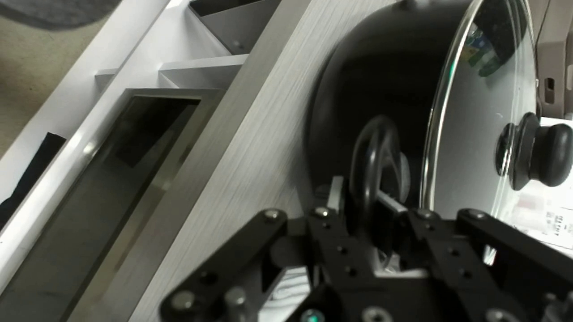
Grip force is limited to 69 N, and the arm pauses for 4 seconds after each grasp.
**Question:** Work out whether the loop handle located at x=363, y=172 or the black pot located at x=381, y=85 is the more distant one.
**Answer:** The black pot.

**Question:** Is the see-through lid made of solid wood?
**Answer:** No, the lid is made of clear glass, not wood.

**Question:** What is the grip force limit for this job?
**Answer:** The grip force limit is 69 N.

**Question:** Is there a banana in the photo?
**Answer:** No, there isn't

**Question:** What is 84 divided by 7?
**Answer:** 12

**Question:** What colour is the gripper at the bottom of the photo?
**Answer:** Black

